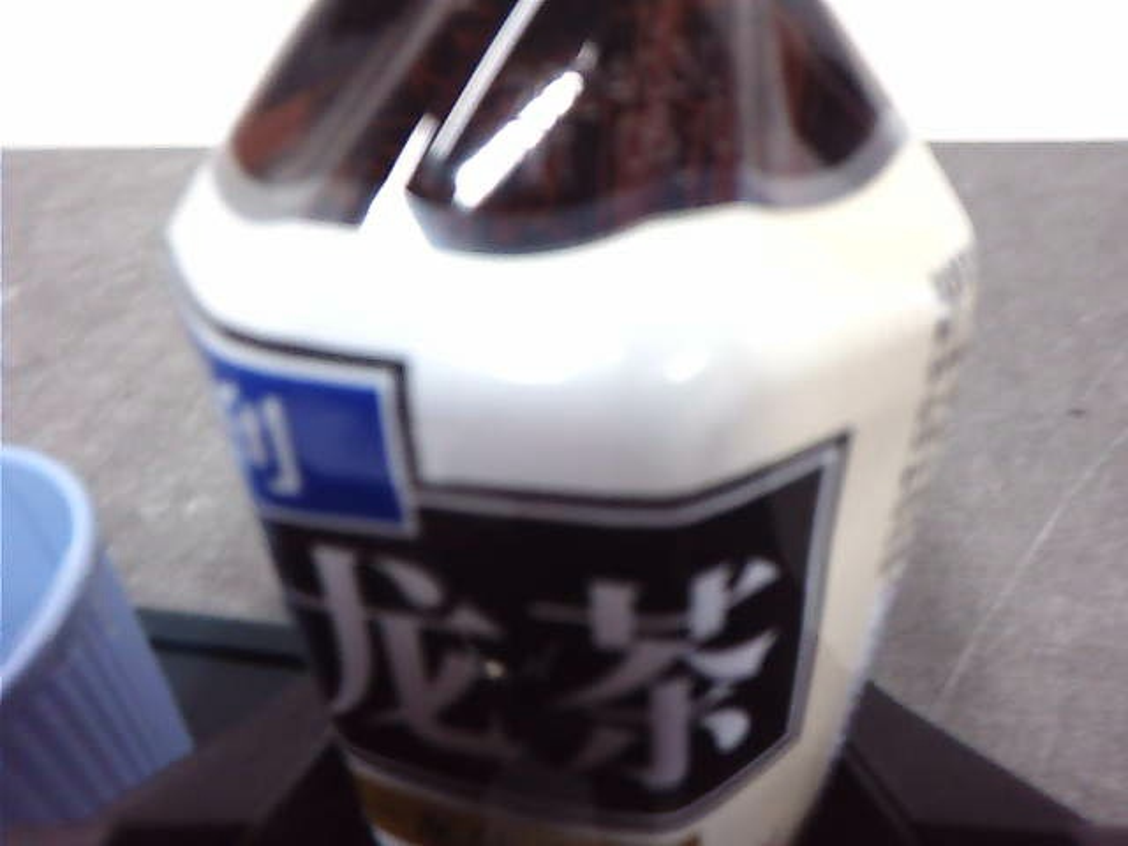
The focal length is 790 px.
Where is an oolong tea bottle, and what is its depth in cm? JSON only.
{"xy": [582, 457], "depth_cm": 4.9}
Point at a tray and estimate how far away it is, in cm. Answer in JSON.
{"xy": [214, 644], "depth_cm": 24.7}
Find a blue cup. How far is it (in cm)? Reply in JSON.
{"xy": [64, 654], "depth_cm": 10.8}
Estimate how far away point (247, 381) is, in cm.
5.4
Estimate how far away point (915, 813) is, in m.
0.067
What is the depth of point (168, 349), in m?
0.399
